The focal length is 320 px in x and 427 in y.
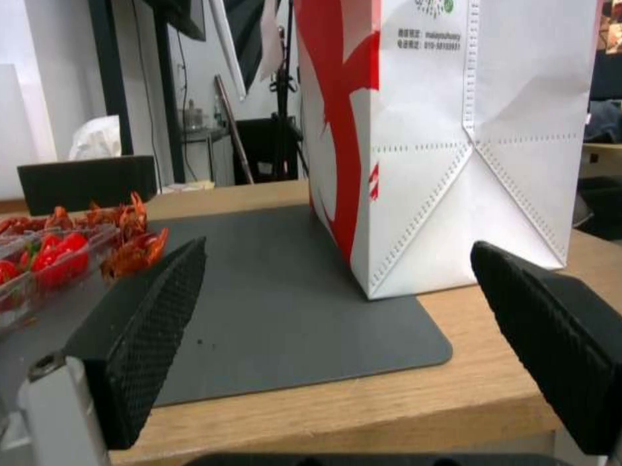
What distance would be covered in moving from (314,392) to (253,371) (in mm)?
43

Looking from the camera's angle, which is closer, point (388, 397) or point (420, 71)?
point (388, 397)

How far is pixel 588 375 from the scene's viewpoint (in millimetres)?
73

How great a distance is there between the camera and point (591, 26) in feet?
0.846

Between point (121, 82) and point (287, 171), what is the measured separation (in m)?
1.757

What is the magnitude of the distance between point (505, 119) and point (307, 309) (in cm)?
20.1

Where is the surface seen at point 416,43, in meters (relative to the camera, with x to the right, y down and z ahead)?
(0.078, -0.105, 0.237)

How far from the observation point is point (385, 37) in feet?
0.759

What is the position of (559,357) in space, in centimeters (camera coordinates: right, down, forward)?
(6.4, 2.4, 8.1)

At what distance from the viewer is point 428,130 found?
251mm

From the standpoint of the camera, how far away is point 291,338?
0.235m

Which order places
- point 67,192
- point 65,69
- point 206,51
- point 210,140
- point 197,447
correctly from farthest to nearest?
1. point 206,51
2. point 210,140
3. point 65,69
4. point 67,192
5. point 197,447

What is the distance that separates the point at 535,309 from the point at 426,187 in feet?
0.583

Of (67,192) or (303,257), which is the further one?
(67,192)

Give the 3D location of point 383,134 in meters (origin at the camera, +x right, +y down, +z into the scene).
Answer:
(0.055, -0.056, 0.244)

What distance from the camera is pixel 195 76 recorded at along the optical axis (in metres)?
2.736

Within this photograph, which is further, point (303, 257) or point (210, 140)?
point (210, 140)

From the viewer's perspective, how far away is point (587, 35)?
25.9cm

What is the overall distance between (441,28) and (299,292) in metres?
0.198

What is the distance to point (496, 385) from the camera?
181 mm

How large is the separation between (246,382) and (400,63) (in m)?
0.199

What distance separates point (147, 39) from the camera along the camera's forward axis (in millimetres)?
1164

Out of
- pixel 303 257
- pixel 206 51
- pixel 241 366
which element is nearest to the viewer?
pixel 241 366
